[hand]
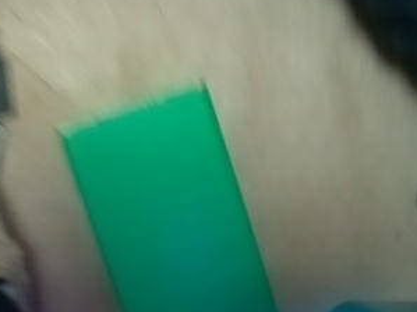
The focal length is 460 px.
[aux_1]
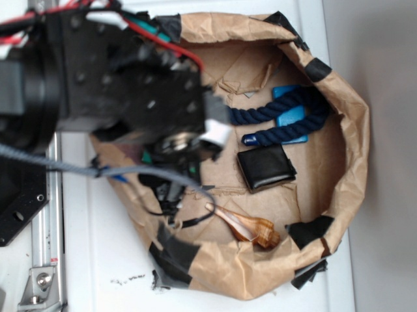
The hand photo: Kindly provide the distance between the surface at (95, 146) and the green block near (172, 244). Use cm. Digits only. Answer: 2.4
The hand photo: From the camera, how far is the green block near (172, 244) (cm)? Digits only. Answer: 8.8
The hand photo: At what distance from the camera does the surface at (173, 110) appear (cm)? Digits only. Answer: 8.6
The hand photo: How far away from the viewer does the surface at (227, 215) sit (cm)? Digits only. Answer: 8.9
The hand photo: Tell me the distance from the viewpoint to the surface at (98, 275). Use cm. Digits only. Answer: 9.8
